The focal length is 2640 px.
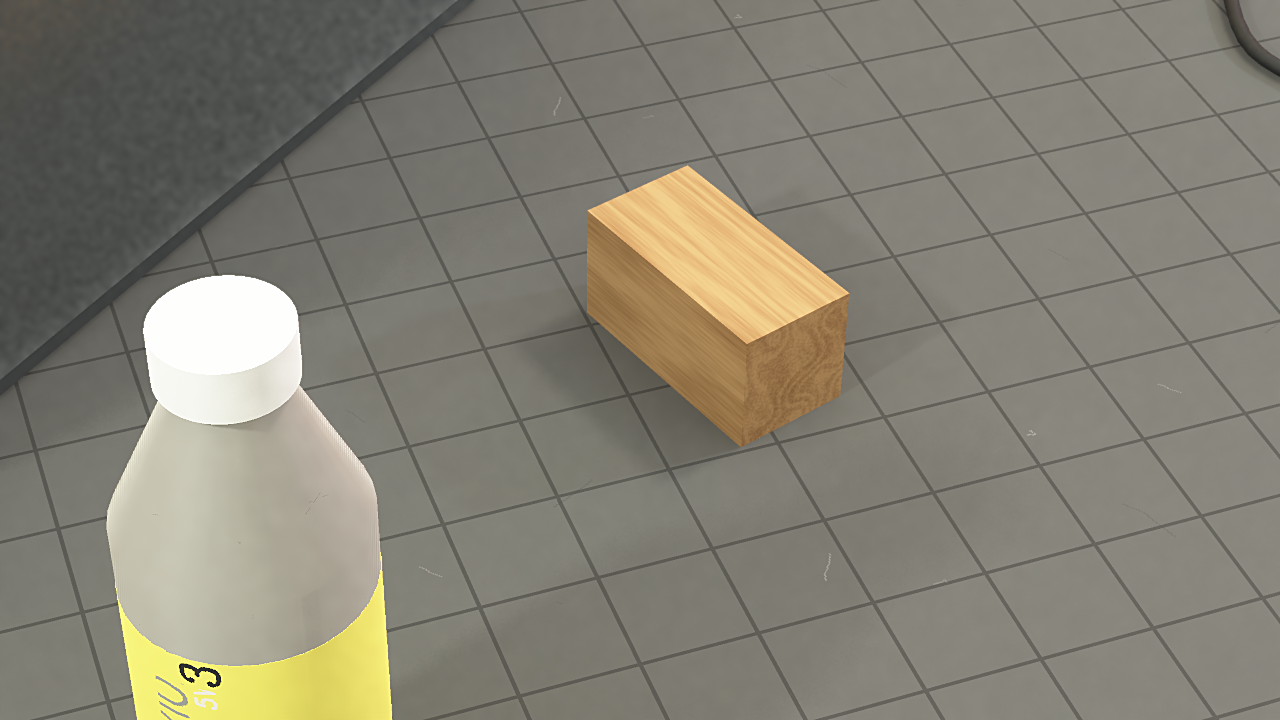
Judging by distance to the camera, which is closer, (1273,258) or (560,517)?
(560,517)

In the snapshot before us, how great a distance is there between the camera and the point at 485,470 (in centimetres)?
73.2

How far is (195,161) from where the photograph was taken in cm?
77.6

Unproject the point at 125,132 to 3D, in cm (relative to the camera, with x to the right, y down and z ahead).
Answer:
(-14.0, -6.2, 72.1)

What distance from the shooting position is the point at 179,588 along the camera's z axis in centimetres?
53.1

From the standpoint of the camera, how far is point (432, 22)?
2.907 ft

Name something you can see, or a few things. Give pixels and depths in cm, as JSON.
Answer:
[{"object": "block", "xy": [716, 304], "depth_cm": 72.8}]

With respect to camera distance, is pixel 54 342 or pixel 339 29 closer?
pixel 54 342

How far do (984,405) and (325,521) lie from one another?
0.902 ft

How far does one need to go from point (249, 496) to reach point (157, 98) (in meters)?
0.23

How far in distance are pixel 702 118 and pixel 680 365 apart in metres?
0.14

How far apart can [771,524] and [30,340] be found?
216 millimetres

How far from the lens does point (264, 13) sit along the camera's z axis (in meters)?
0.76

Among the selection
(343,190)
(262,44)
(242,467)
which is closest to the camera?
(242,467)

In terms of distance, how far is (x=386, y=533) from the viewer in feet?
2.34

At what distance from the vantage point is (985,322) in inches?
30.85

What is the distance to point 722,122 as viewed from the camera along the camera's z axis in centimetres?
85.7

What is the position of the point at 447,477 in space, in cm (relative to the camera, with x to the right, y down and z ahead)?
(-5.3, 3.2, 73.0)
